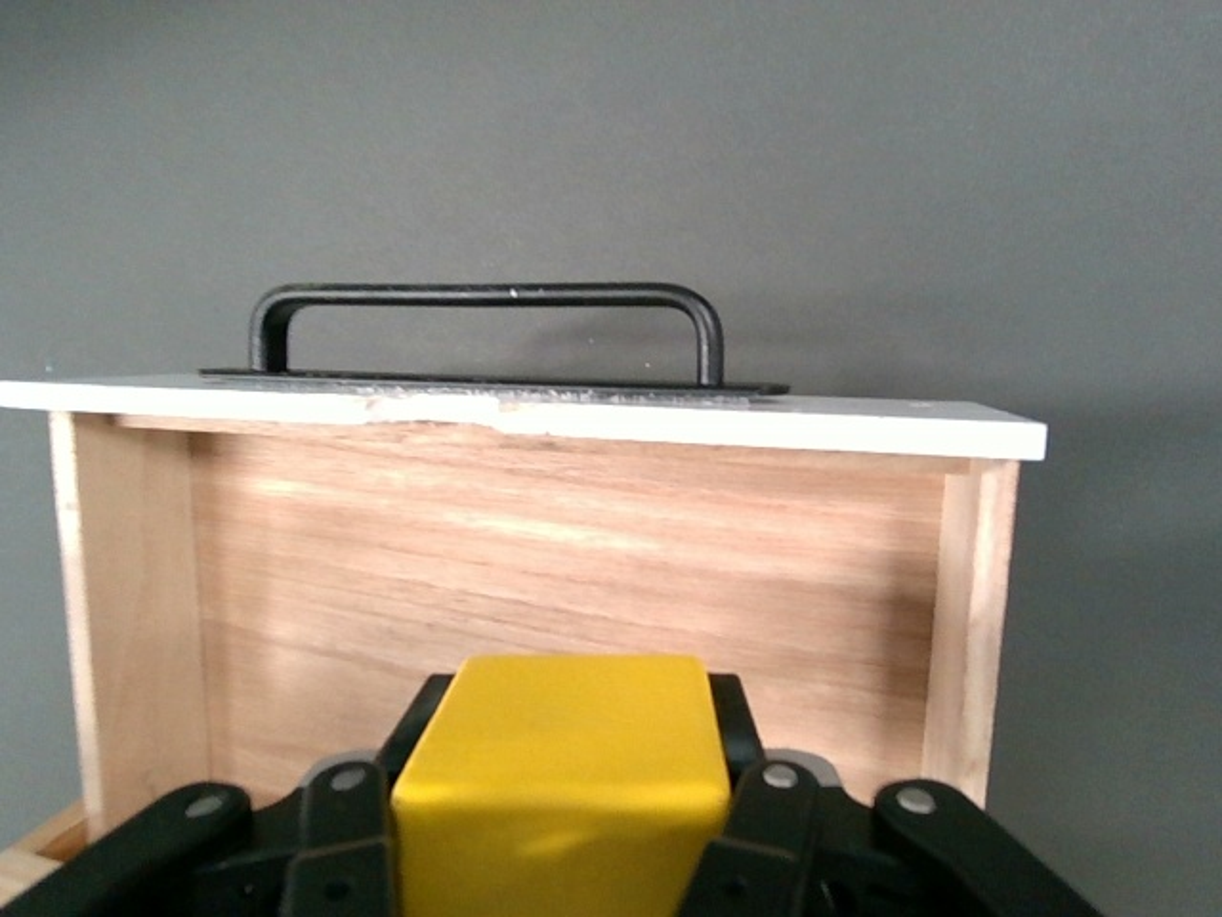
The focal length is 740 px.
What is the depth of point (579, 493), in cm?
27.2
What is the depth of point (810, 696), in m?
0.264
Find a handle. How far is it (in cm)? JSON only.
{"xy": [281, 304], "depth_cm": 25.4}
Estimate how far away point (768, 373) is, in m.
0.350
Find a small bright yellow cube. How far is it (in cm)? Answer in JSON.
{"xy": [562, 788], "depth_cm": 10.4}
